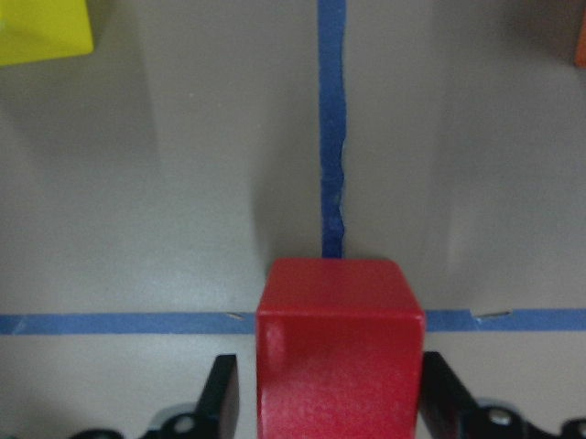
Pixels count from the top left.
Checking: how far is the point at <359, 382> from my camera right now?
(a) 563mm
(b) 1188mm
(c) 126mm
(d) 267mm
(c)

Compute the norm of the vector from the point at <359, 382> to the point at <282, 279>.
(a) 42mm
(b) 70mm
(a)

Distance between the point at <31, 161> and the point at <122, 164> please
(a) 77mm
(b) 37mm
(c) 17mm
(b)

